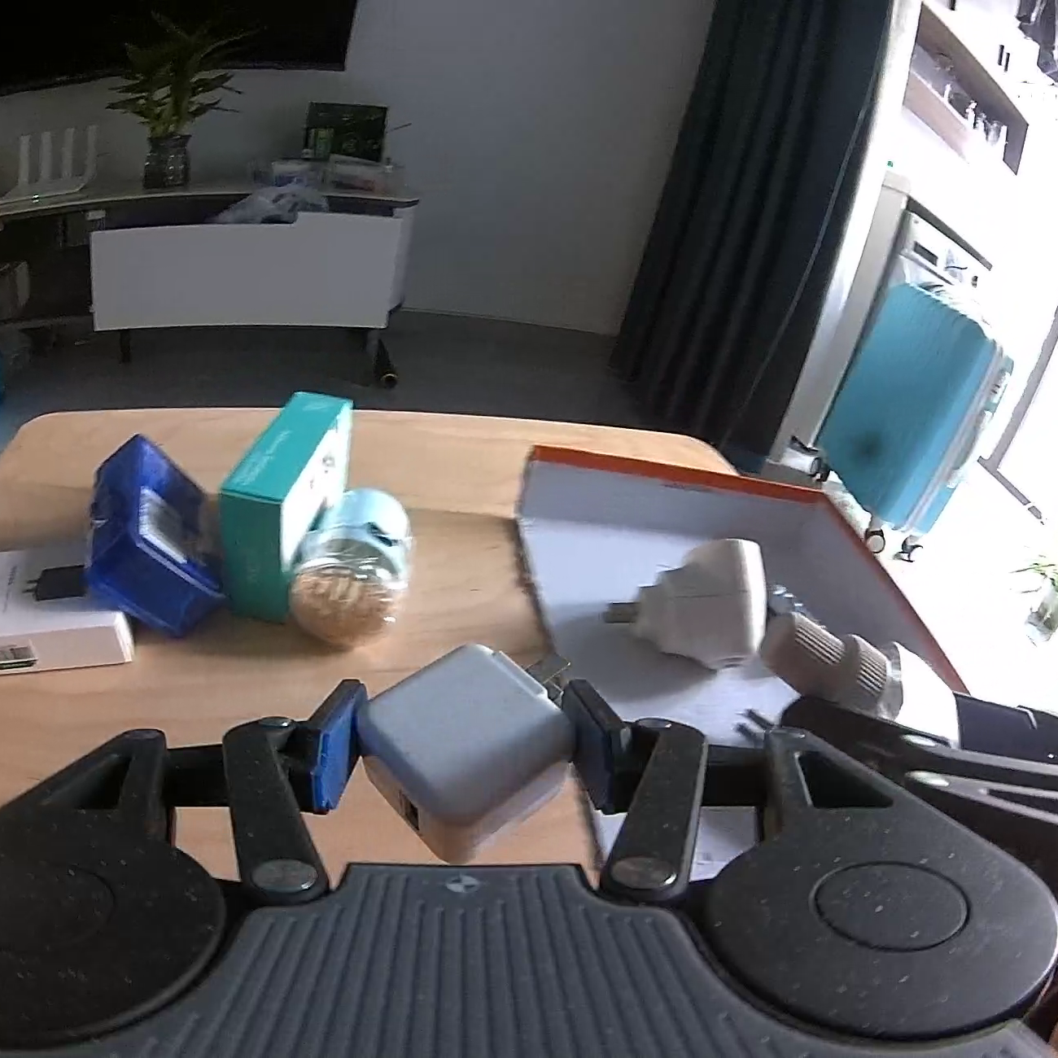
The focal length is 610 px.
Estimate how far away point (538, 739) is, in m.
0.120
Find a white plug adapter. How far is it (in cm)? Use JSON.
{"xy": [467, 747], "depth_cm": 11.8}
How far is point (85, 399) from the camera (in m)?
1.077
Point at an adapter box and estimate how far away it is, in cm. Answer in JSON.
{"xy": [290, 475], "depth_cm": 23.8}
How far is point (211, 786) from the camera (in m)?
0.088
